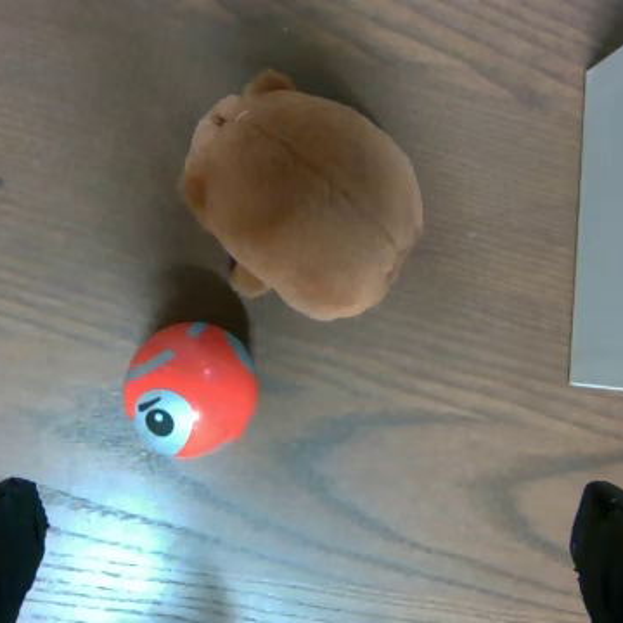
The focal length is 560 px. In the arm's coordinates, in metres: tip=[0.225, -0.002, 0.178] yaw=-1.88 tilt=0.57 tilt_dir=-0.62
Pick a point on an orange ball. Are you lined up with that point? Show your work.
Orange ball: pixel (189, 386)
Going straight down, the gripper lands at: (233, 421)
Offset right in the image: about -0.018 m
Offset up in the image: about 0.015 m
Image right, in the arm's axes = (cos(yaw), sin(yaw)) = (cos(-1.88), sin(-1.88)) = (-0.304, -0.953)
Image up, in the arm's axes = (-sin(yaw), cos(yaw)) = (0.953, -0.304)
Move = offset right * image right + offset up * image up = -0.018 * (-0.304, -0.953) + 0.015 * (0.953, -0.304) = (0.020, 0.013) m
Target = tip + move = (0.225, -0.002) + (0.020, 0.013) = (0.245, 0.011) m
Distance to move = sqrt(0.020^2 + 0.013^2) = 0.024 m
Lined up (within 0.02 m)? 0.024 >= 0.02, so no
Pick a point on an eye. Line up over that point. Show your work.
Eye: pixel (163, 409)
Going straight down, the gripper lands at: (233, 421)
Offset right in the image: about -0.028 m
Offset up in the image: about 0.006 m
Image right, in the arm's axes = (cos(yaw), sin(yaw)) = (cos(-1.88), sin(-1.88)) = (-0.304, -0.953)
Image up, in the arm's axes = (-sin(yaw), cos(yaw)) = (0.953, -0.304)
Move = offset right * image right + offset up * image up = -0.028 * (-0.304, -0.953) + 0.006 * (0.953, -0.304) = (0.014, 0.025) m
Target = tip + move = (0.225, -0.002) + (0.014, 0.025) = (0.239, 0.023) m
Distance to move = sqrt(0.014^2 + 0.025^2) = 0.029 m
Lined up before moving (within 0.02 m)? 0.029 >= 0.02, so no
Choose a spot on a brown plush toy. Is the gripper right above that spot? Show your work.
Brown plush toy: pixel (301, 187)
Going straight down, the gripper lands at: (233, 421)
Offset right in the image: about 0.022 m
Offset up in the image: about 0.091 m
Image right, in the arm's axes = (cos(yaw), sin(yaw)) = (cos(-1.88), sin(-1.88)) = (-0.304, -0.953)
Image up, in the arm's axes = (-sin(yaw), cos(yaw)) = (0.953, -0.304)
Move = offset right * image right + offset up * image up = 0.022 * (-0.304, -0.953) + 0.091 * (0.953, -0.304) = (0.080, -0.049) m
Target = tip + move = (0.225, -0.002) + (0.080, -0.049) = (0.305, -0.051) m
Distance to move = sqrt(0.080^2 + (-0.049)^2) = 0.094 m
Lined up (within 0.02 m)? 0.094 >= 0.02, so no
